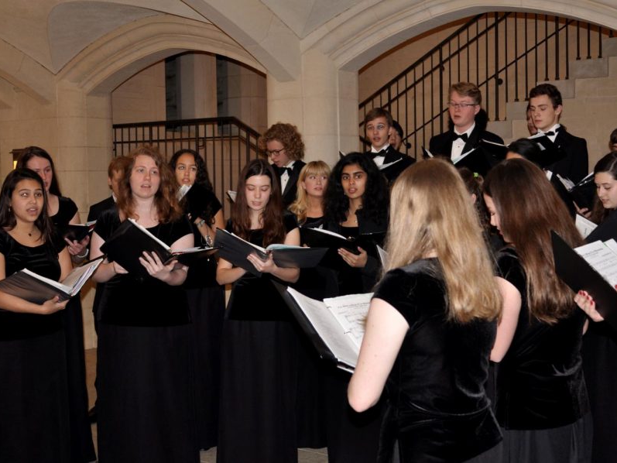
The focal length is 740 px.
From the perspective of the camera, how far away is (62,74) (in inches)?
341

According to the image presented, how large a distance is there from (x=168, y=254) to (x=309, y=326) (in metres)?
1.26

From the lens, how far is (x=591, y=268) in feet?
6.86

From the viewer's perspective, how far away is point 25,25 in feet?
25.5

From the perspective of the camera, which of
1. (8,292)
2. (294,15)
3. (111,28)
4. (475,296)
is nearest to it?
(475,296)

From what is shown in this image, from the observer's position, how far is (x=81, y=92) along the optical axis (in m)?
8.76

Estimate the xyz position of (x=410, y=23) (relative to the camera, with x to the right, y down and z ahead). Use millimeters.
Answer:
(893, -1816, 6478)

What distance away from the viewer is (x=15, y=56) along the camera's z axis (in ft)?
26.7

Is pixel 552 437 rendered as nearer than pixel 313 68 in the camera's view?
Yes

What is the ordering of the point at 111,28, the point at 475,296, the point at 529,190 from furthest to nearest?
the point at 111,28, the point at 529,190, the point at 475,296

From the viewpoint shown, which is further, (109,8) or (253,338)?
(109,8)

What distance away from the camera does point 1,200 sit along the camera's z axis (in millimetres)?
3625

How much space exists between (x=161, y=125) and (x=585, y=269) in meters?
8.00

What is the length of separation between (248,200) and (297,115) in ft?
10.9

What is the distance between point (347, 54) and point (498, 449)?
209 inches

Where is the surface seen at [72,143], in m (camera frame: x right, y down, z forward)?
(-2.82, -1.05, 8.85)

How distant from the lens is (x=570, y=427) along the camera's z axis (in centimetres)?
243

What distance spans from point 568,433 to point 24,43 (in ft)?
24.4

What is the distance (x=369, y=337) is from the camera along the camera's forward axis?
1866mm

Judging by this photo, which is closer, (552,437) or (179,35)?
(552,437)

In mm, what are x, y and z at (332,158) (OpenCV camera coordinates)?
(232, -706, 7157)

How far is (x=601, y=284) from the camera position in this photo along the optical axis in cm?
210

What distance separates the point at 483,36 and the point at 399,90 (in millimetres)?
1553
